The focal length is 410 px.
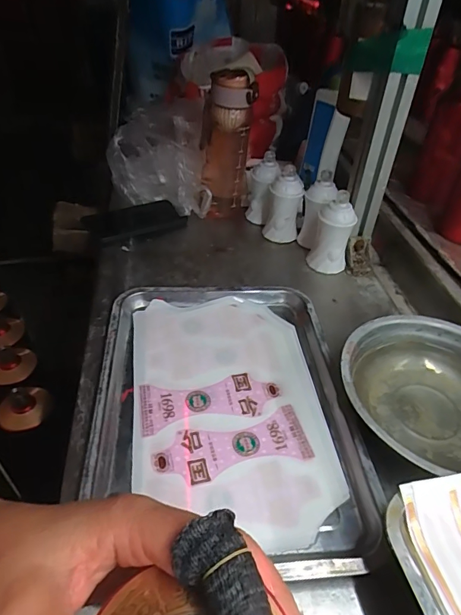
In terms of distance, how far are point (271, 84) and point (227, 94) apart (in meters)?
0.262

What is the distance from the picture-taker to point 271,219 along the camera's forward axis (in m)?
0.683

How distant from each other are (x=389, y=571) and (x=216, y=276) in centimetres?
41.7

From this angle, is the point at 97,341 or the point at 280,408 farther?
the point at 97,341

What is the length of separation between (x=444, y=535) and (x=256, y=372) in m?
0.233

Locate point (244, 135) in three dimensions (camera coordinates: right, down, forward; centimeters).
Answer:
(2.2, -27.4, 65.9)

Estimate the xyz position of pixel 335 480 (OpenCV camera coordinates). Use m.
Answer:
(0.096, 0.159, 0.379)

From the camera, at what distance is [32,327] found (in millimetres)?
1433

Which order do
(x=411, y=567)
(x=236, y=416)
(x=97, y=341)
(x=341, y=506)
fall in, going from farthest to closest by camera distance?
(x=97, y=341)
(x=236, y=416)
(x=341, y=506)
(x=411, y=567)

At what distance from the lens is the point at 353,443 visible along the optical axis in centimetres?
39.7

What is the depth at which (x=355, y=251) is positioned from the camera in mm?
654

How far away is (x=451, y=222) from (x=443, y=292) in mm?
163

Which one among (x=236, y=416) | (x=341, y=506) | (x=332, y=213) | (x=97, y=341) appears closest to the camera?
(x=341, y=506)

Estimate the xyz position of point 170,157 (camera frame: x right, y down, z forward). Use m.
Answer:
(-0.100, -0.249, 0.687)

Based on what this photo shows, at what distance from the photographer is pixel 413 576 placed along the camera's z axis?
10.67 inches

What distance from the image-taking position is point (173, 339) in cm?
50.2

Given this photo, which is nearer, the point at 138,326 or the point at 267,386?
the point at 267,386

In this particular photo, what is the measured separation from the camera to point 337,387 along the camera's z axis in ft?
1.409

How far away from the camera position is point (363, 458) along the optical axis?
1.254 ft

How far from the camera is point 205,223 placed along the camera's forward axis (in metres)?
0.721

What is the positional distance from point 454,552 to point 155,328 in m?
0.371

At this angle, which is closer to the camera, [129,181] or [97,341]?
[97,341]

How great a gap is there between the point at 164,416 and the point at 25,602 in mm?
280
